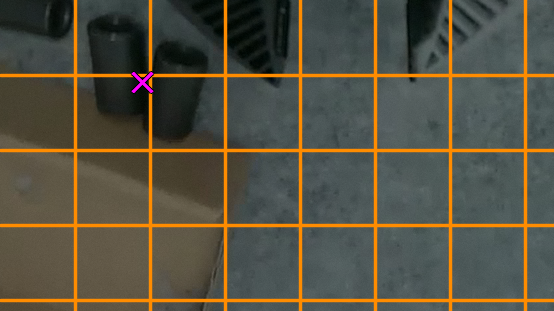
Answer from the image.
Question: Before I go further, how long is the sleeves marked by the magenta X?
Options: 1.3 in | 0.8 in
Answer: 1.3 in

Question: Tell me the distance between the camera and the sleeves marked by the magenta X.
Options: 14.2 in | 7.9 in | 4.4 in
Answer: 7.9 in

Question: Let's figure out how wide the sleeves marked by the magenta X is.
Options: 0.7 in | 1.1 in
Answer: 0.7 in

